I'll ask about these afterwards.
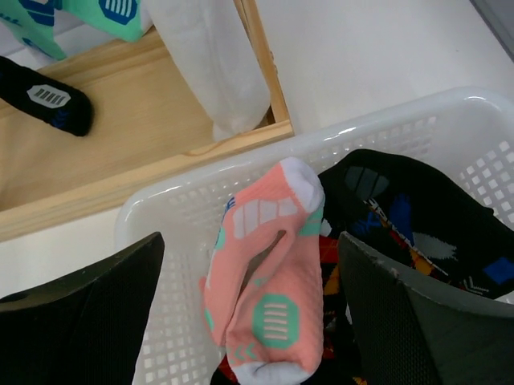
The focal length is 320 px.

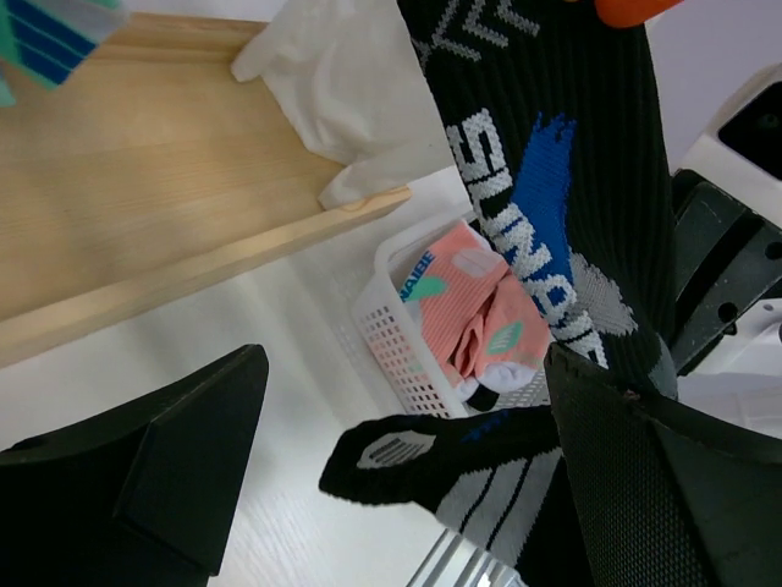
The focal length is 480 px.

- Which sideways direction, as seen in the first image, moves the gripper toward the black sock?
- left
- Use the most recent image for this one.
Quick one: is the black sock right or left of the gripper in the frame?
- right
